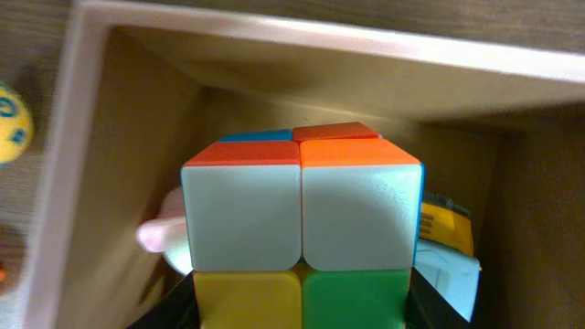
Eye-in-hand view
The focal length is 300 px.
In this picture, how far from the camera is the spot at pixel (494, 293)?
Roughly 16.0 centimeters from the viewpoint.
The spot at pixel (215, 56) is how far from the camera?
Roughly 12.3 centimeters from the viewpoint.
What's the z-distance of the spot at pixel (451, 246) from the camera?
Approximately 12.1 centimeters.
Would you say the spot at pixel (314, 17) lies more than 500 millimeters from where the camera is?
no
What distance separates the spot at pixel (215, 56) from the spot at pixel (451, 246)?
12.5 centimeters
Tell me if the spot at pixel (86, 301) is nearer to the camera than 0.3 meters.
yes
